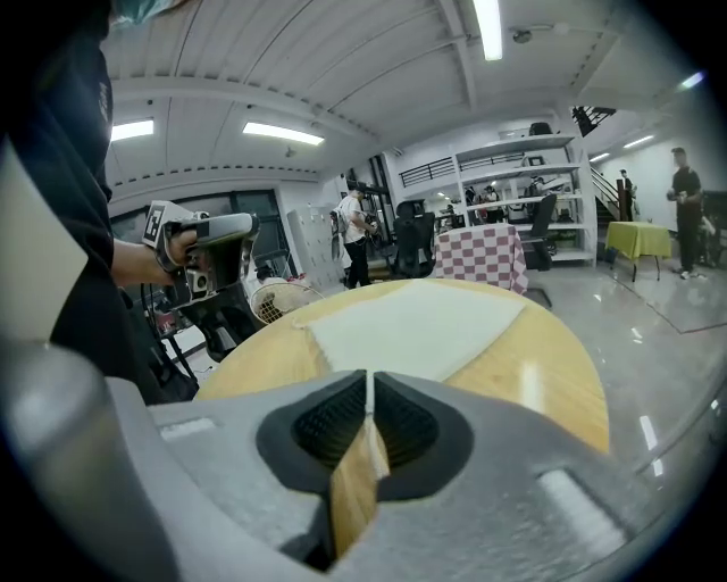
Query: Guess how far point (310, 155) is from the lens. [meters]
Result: 3.01 m
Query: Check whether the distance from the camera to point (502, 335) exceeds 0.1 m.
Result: yes
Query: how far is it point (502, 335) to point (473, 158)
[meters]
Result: 3.26 m
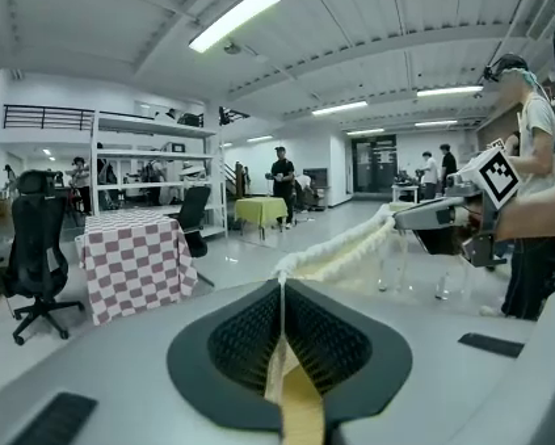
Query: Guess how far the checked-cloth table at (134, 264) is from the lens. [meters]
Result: 1.13 m
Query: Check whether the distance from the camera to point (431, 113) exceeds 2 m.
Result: yes
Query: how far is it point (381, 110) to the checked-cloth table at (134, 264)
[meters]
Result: 5.85 m
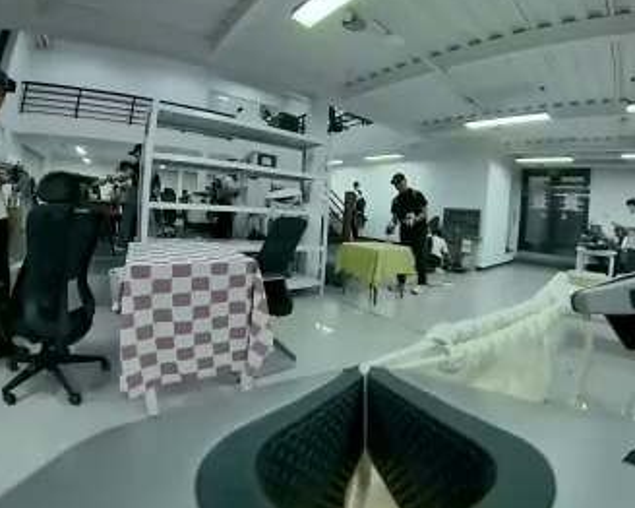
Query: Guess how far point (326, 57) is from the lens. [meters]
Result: 3.07 m
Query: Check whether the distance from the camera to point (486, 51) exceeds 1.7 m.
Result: yes
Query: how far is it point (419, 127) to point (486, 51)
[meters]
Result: 2.52 m
